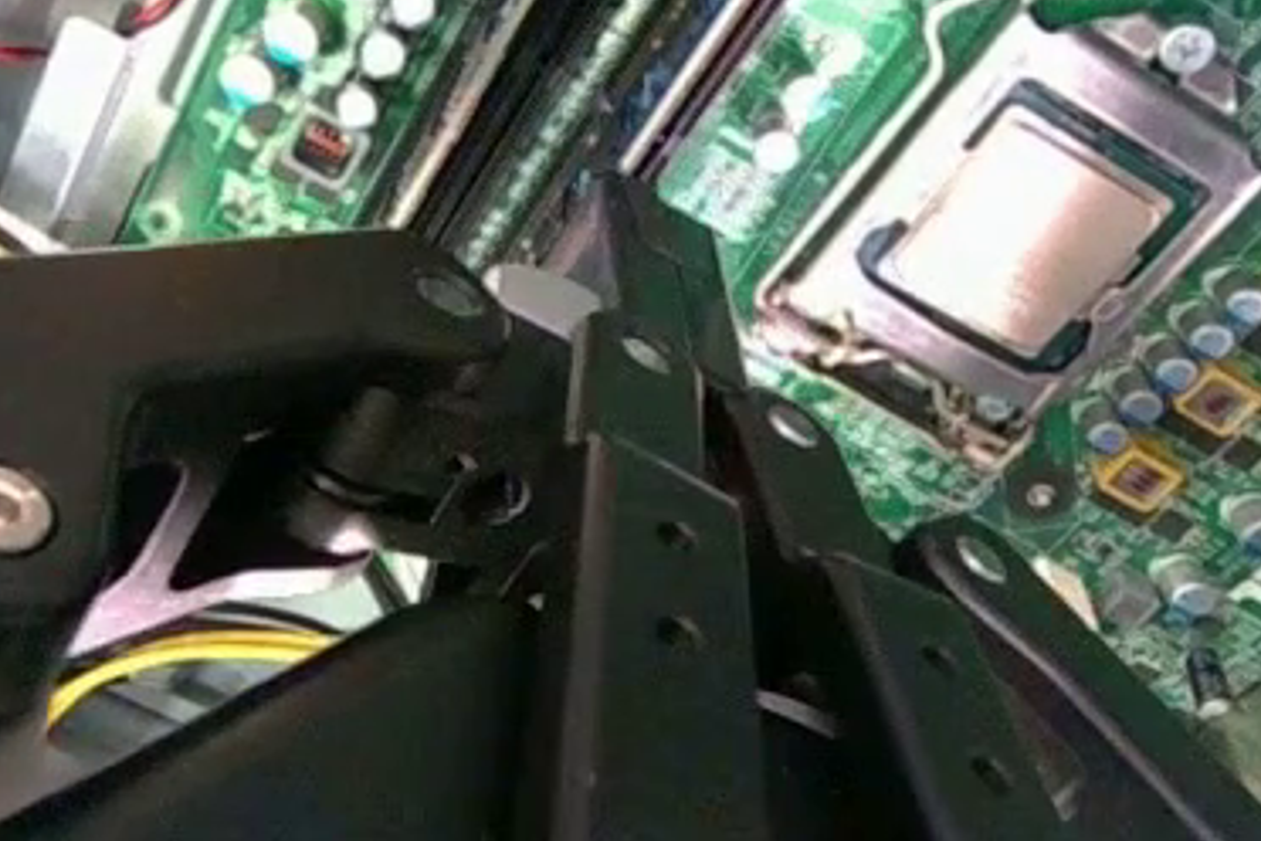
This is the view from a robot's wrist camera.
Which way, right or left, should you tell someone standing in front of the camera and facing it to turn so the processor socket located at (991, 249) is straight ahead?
Left.

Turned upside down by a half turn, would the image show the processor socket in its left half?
Yes.

